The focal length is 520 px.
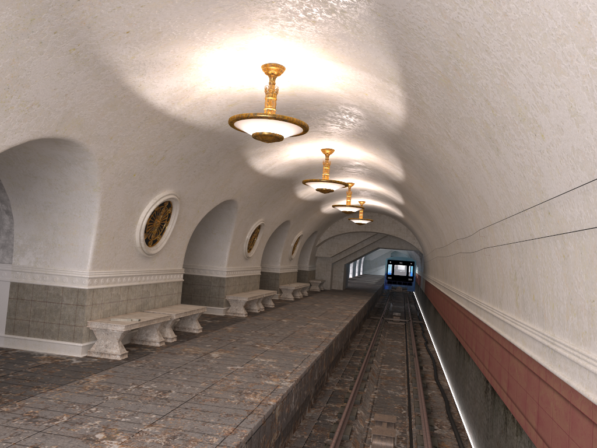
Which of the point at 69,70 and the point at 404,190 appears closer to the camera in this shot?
the point at 69,70

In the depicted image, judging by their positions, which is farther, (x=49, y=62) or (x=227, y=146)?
(x=227, y=146)

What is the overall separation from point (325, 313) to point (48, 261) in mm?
9337

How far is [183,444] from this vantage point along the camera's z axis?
4.42 metres

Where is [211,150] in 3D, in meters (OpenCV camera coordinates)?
(-1.52, -1.30, 9.08)

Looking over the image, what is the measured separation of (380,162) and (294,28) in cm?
616

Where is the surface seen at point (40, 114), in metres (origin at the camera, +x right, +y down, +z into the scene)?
(-2.73, -1.16, 5.47)

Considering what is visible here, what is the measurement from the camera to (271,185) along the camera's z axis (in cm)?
1319

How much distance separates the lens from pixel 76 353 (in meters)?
7.45

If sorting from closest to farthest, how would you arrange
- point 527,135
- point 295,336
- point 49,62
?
1. point 527,135
2. point 49,62
3. point 295,336

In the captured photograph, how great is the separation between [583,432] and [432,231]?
11.2m

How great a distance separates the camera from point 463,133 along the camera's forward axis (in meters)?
5.00

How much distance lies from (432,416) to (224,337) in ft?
13.4

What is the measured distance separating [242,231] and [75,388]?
827 cm

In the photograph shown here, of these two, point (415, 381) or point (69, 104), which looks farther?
point (415, 381)

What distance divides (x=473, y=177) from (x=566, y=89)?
319cm

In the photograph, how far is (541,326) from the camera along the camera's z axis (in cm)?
416

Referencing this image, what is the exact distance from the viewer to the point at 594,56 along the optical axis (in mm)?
2196

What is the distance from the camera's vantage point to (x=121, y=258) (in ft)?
27.4

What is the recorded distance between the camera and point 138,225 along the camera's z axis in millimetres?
8568

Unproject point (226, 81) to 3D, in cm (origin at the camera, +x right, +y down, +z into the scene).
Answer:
(-95, -189, 684)

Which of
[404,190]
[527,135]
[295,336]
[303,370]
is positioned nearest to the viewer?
[527,135]

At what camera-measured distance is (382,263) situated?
62.4 meters
